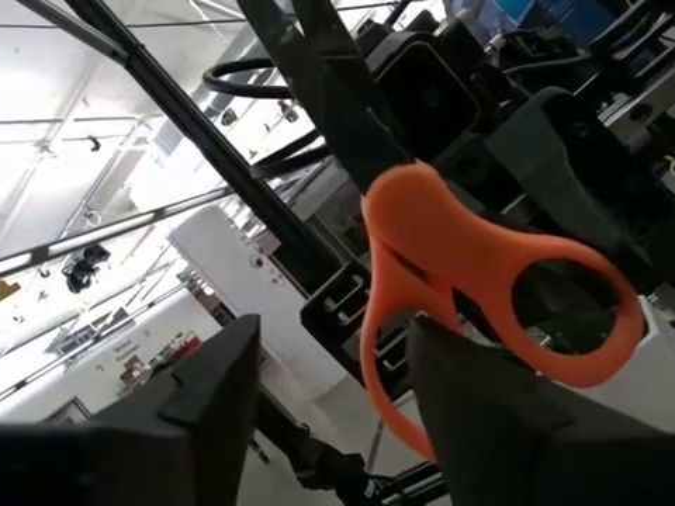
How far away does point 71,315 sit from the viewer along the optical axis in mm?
4646

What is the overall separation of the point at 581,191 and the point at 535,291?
3.0 centimetres

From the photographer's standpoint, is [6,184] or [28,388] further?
[28,388]

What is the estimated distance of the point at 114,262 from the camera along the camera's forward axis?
460.3 centimetres

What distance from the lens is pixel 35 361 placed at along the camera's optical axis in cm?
442.9

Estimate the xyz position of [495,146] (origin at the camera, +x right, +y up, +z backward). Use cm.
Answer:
(5.4, 3.6, -16.3)

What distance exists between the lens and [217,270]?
4.366 metres

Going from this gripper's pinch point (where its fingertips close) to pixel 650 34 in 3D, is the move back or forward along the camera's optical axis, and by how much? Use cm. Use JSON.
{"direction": "forward", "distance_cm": 6.3}

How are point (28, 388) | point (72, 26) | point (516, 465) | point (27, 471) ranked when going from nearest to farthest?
point (27, 471), point (516, 465), point (72, 26), point (28, 388)

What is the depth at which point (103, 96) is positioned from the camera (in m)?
3.260

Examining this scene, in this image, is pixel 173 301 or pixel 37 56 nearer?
pixel 37 56

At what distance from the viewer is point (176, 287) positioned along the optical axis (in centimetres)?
513.5

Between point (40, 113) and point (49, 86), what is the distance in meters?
0.197

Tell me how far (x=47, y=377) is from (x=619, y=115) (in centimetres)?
545.8

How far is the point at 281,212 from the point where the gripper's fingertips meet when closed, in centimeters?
55.6

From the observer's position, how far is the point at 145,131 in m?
3.925

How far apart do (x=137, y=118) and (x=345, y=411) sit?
3085mm

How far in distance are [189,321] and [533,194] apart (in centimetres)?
518.2

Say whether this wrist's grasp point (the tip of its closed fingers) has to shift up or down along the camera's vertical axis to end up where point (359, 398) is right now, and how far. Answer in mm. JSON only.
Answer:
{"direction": "down", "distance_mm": 1217}

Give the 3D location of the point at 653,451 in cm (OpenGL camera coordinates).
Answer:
(2.9, -1.8, -4.5)

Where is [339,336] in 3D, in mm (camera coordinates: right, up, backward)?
(0, -36, -200)

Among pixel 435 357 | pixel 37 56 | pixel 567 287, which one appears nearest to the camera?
pixel 435 357

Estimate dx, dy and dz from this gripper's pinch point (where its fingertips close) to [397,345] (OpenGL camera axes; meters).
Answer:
(0.026, -0.021, -0.092)

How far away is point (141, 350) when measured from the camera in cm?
477.5

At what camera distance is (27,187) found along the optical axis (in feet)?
10.169

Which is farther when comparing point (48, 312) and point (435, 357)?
point (48, 312)

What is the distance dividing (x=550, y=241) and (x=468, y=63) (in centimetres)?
11.1
